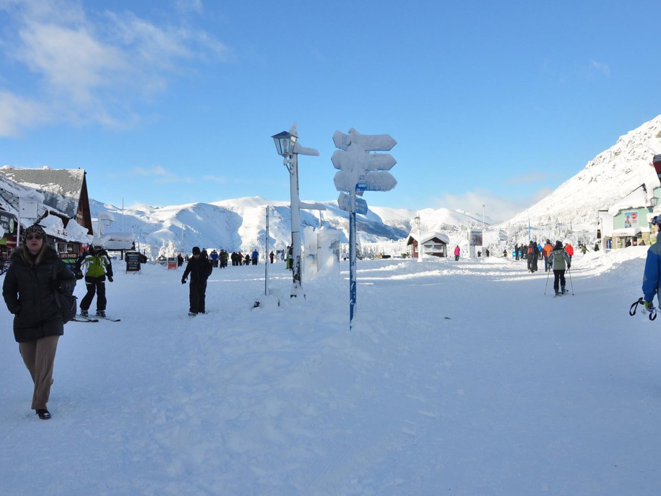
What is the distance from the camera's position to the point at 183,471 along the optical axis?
11.7ft

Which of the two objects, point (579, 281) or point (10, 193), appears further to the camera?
point (10, 193)

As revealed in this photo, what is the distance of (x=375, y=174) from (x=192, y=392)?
5.06 metres

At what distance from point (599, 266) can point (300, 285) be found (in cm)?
2231

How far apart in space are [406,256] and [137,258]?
128 ft

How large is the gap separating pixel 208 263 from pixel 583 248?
53.4 m

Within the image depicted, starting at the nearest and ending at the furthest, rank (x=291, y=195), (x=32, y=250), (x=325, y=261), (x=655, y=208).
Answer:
1. (x=32, y=250)
2. (x=291, y=195)
3. (x=325, y=261)
4. (x=655, y=208)

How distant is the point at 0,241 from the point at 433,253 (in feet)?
142

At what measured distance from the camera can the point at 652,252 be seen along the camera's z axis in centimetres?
495

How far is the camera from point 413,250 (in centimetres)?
6285

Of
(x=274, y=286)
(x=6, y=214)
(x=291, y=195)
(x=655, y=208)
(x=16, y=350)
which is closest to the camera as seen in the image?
(x=16, y=350)

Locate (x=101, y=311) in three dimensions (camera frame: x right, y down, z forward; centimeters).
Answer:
(-511, 142, 1119)

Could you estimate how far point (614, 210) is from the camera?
47.9 m

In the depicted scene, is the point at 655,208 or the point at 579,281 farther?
the point at 655,208

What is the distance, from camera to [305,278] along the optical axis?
22619mm

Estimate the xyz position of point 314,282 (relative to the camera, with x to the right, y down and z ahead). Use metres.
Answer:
(-0.64, 1.38, 19.82)

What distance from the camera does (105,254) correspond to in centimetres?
1144

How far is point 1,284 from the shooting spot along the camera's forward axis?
15680 mm

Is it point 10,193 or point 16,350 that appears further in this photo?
point 10,193

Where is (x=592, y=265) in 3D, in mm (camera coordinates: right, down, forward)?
(16690, 1119, 30104)

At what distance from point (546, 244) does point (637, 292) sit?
934 cm

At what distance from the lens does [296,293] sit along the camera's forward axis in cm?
1207

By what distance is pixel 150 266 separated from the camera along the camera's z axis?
48.1 m
